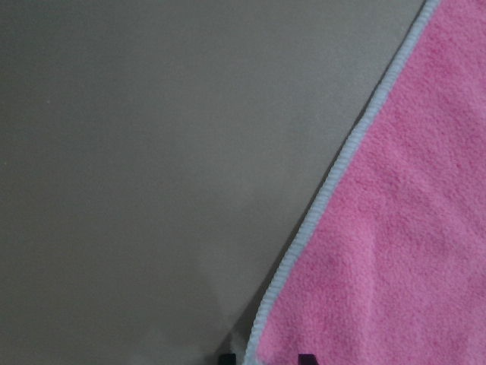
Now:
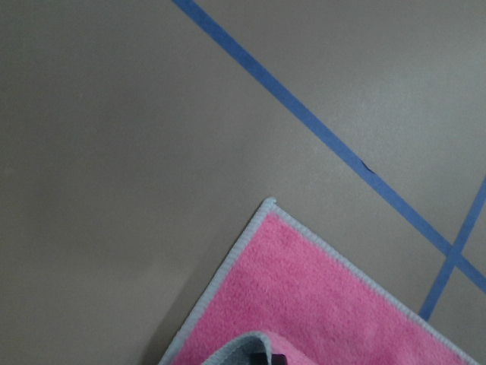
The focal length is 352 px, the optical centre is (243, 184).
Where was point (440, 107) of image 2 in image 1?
out of view
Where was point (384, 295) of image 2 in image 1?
out of view
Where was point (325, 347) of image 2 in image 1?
out of view
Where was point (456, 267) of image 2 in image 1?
out of view
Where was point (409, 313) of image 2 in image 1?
out of view
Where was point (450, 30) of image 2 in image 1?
out of view
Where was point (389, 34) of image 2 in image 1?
out of view
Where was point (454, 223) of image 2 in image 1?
out of view
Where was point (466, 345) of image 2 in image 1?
out of view
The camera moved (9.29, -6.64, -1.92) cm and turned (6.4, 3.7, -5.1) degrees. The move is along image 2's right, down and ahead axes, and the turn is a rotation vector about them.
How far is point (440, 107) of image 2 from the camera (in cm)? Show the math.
Same point in image 1: out of view, so can't triangulate
Estimated depth ≈ 27.5 cm
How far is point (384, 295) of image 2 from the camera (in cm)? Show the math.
Same point in image 1: out of view, so can't triangulate
Estimated depth ≈ 24.2 cm
